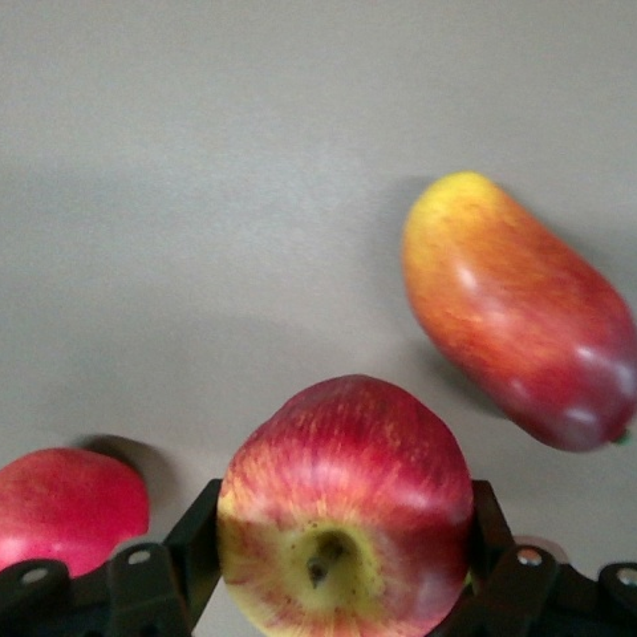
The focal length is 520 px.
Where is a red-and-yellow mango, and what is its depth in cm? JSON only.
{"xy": [523, 309], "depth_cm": 17.8}
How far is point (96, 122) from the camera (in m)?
0.25
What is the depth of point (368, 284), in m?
0.24
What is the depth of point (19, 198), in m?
0.26
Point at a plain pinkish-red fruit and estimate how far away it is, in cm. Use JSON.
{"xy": [48, 516], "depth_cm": 21.8}
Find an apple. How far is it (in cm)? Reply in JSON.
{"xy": [345, 508], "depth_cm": 12.3}
